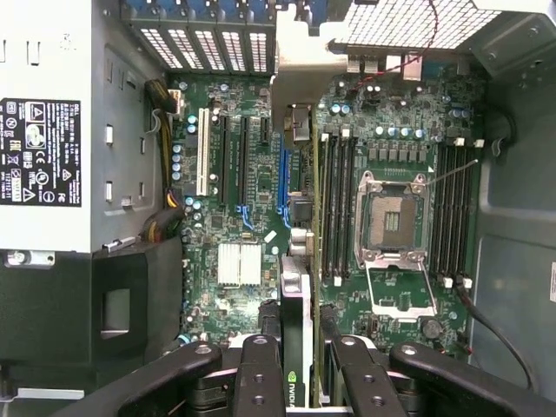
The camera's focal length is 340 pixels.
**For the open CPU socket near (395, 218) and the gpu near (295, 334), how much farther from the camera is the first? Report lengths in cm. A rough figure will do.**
23 cm

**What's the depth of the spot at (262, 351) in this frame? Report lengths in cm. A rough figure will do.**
10 cm

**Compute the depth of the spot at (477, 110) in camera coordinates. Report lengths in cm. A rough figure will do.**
35 cm

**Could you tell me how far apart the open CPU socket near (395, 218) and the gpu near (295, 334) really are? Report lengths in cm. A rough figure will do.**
26 cm

